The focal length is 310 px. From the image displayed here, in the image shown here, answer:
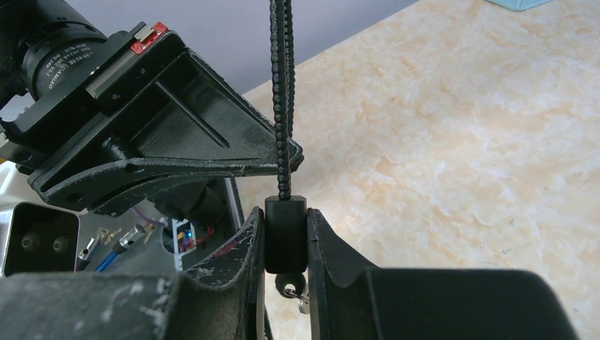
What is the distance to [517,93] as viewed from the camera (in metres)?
0.457

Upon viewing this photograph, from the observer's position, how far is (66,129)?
0.148 meters

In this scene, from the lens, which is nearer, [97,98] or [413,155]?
[97,98]

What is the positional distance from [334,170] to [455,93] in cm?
23.2

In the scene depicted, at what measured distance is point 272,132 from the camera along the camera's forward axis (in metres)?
0.148

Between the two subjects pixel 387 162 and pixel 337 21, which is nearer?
pixel 387 162

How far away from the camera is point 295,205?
0.128m

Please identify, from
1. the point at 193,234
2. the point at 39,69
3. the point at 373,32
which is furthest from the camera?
the point at 373,32

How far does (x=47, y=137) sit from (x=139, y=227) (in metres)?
0.462

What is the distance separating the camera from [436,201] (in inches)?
16.46

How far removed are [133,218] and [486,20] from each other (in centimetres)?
75.7

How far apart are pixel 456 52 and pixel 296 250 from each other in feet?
1.806

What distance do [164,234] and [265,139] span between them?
475 millimetres

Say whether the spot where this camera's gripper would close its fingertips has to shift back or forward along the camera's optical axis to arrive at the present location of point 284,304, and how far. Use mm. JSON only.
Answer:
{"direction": "forward", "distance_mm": 270}

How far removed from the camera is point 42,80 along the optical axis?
16.2 centimetres

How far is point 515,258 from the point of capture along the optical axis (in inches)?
13.95

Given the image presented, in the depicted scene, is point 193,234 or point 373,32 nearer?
point 193,234

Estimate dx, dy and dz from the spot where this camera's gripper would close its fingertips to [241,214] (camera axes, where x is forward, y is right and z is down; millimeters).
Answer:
(370, -95, 52)

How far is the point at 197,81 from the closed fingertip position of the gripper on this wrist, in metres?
0.087

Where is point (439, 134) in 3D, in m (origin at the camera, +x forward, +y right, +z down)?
(0.468, 0.214, -0.058)

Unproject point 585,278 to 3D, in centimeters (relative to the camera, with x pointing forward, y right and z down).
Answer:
(32.4, 30.5, 11.3)

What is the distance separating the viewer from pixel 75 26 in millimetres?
177

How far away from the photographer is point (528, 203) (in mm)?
378

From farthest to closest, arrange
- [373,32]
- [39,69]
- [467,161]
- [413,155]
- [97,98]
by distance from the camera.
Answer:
[373,32], [413,155], [467,161], [39,69], [97,98]

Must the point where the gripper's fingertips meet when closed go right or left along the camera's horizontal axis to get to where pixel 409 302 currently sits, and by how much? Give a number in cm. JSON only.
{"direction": "right", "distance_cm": 1.7}

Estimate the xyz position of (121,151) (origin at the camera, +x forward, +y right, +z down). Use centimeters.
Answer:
(14.6, -8.6, -1.0)

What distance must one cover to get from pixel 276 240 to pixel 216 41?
0.597m
